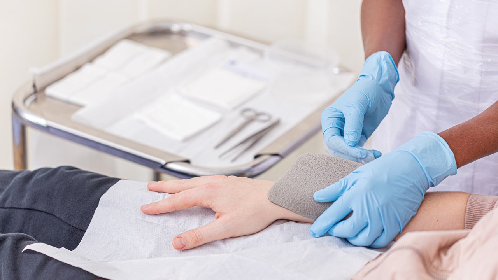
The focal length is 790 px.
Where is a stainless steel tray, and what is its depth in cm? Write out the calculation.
Location: (126, 148)
Edge pixels: (14, 98), (318, 123)
Apparent size = sqrt((318 - 14)^2 + (123 - 98)^2) = 305 px
True size: about 54.3 cm
Distance = focal length * true size / apparent size = 790 * 54.3 / 305 = 140.6 cm
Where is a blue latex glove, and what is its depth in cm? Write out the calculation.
Location: (384, 191)
Edge pixels: (316, 237), (448, 147)
Apparent size = sqrt((448 - 316)^2 + (237 - 147)^2) = 160 px
True size: about 20.5 cm
Distance = focal length * true size / apparent size = 790 * 20.5 / 160 = 101.2 cm
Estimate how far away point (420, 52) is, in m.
1.249
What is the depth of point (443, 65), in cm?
121.6
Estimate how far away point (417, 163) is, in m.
1.039
